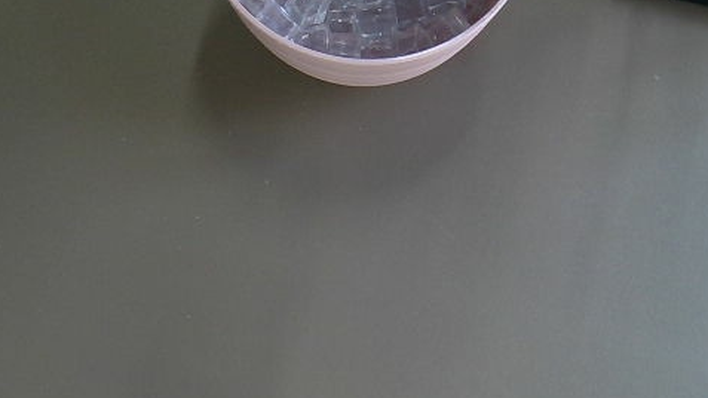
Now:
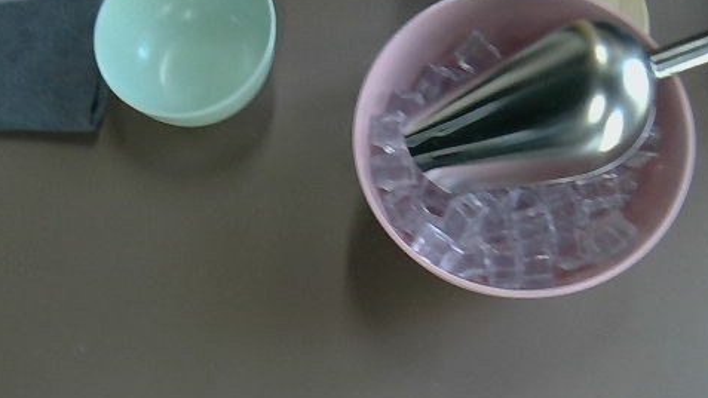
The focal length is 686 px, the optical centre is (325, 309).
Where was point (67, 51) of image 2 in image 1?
out of view
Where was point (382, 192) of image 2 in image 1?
out of view
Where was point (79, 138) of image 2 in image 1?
out of view
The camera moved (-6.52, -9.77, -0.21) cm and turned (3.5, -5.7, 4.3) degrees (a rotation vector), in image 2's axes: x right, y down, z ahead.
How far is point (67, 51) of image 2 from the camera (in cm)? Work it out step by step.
In image 1: out of view, so can't triangulate
Depth: about 54.6 cm
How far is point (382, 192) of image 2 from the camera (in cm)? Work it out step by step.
In image 1: out of view, so can't triangulate
Depth: about 42.3 cm
